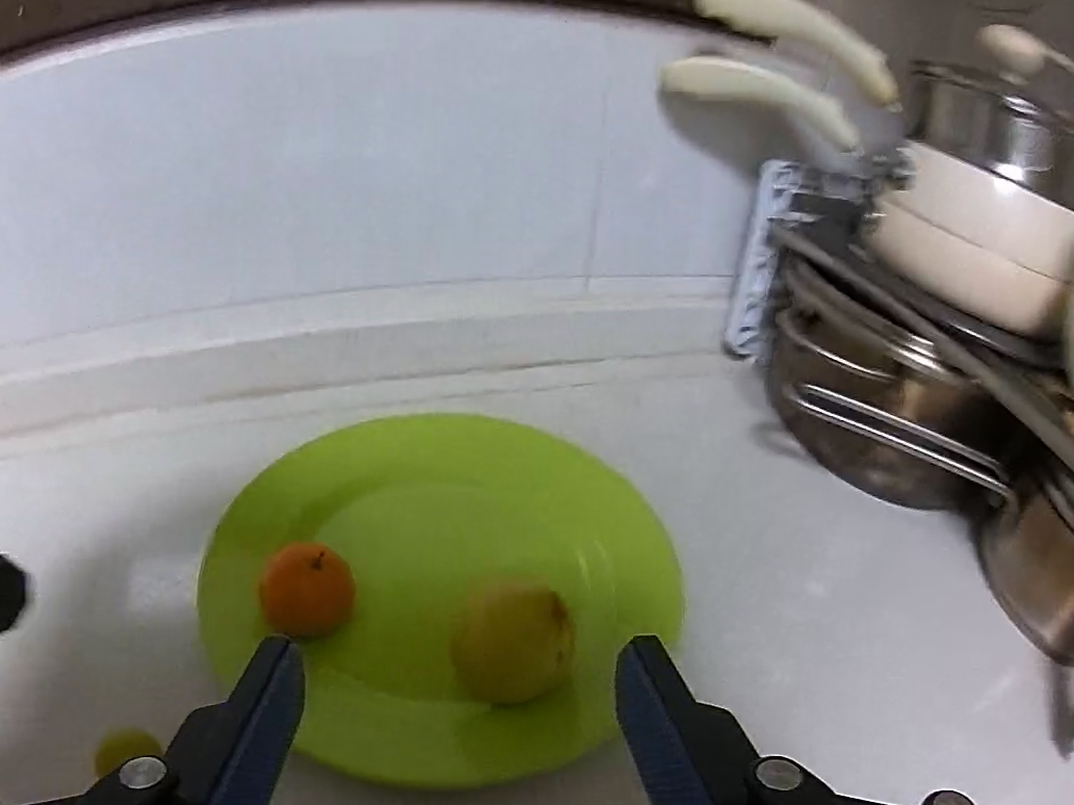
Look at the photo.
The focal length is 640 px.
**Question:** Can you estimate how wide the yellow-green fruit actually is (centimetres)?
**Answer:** 4.7 cm.

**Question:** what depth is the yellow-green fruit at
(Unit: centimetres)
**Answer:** 22.3 cm.

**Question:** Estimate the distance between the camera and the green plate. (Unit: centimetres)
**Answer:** 35.3 cm.

